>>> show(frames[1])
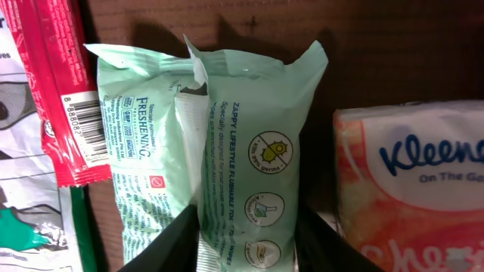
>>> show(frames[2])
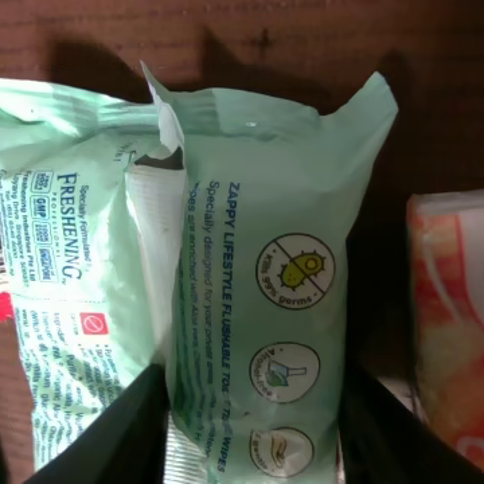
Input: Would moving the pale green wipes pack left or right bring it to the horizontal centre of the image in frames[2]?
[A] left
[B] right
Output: [B]
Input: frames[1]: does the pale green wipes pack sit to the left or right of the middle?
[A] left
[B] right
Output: [A]
